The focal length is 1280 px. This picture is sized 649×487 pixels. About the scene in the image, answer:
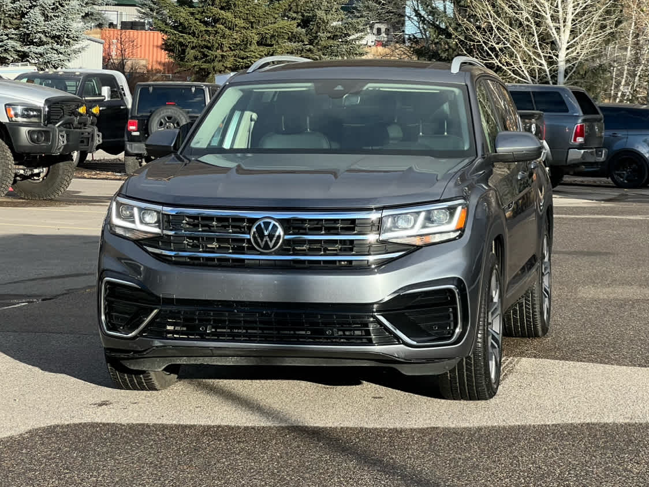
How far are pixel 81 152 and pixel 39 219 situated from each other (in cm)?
666

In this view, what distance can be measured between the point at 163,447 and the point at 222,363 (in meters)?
0.52

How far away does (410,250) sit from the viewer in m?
5.79

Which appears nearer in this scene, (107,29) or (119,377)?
(119,377)

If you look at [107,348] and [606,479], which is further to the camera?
[107,348]

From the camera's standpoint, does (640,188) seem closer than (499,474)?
No

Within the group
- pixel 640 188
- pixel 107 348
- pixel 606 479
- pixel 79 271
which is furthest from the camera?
pixel 640 188

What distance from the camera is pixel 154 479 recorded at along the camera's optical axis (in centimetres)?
511

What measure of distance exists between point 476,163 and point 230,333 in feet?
5.48

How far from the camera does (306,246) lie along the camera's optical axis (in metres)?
5.79

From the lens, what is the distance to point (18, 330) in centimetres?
852

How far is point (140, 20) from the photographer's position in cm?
7943

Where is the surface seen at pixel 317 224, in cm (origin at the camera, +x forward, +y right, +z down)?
(579, -3, -9)

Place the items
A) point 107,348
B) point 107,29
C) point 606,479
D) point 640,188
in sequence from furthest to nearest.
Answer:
point 107,29 → point 640,188 → point 107,348 → point 606,479

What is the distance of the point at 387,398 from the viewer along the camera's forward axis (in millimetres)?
6521

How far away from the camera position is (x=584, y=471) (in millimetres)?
5207

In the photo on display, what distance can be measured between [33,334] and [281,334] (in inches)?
121

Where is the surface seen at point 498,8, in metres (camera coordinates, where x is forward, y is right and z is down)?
(41.31, 5.61, -7.60)

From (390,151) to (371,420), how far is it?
1590 mm

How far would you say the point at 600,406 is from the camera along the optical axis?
6.38 m

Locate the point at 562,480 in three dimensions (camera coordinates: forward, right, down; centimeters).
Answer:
(507, 94, 94)

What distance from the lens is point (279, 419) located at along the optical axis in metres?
6.06

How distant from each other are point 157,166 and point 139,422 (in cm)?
143
